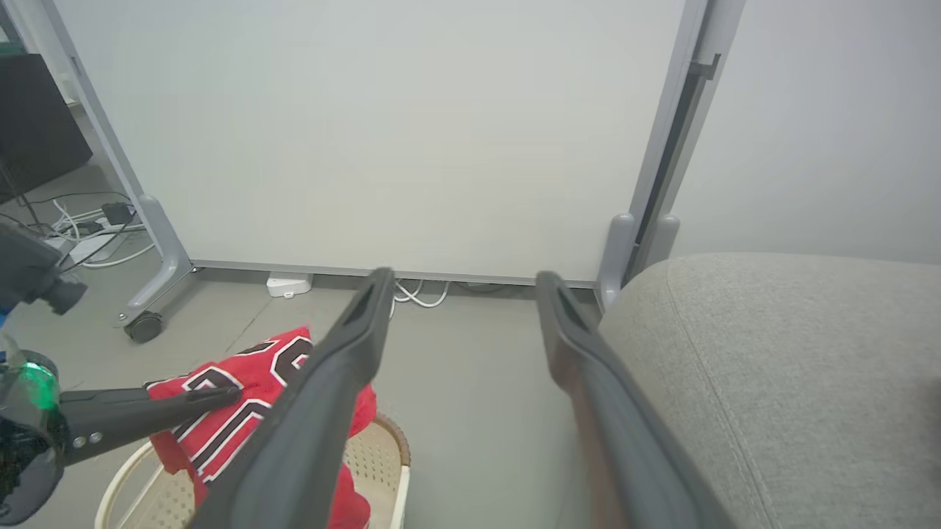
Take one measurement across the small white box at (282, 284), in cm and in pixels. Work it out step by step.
True size: about 9.9 cm
Endpoints: (266, 284), (311, 286)
Apparent size = sqrt((311 - 266)^2 + (286 - 284)^2) = 45 px
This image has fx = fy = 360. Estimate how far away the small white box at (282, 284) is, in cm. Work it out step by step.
Depth = focal length * true size / apparent size = 360 * 9.9 / 45 = 79.2 cm
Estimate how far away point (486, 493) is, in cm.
49.8
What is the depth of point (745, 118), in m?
0.531
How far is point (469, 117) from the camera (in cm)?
57.3
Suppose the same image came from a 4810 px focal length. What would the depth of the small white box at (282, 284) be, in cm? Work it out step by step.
Depth = focal length * true size / apparent size = 4810 * 9.9 / 45 = 1058.2 cm
